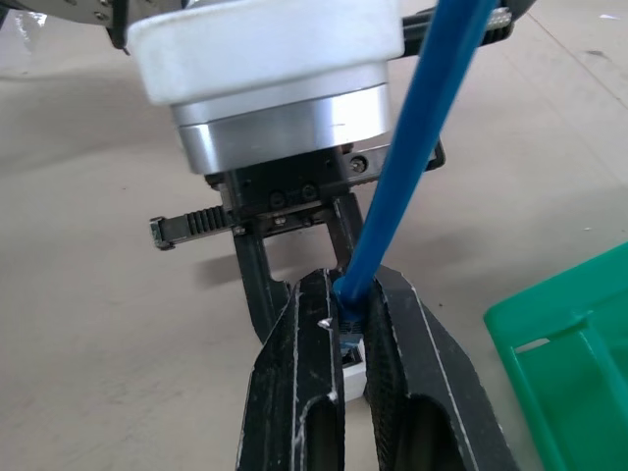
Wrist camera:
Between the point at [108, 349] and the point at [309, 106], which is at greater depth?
the point at [108, 349]
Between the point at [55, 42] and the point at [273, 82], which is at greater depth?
the point at [55, 42]
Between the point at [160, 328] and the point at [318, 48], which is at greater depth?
the point at [160, 328]
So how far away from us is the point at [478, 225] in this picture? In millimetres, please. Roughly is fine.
173 mm
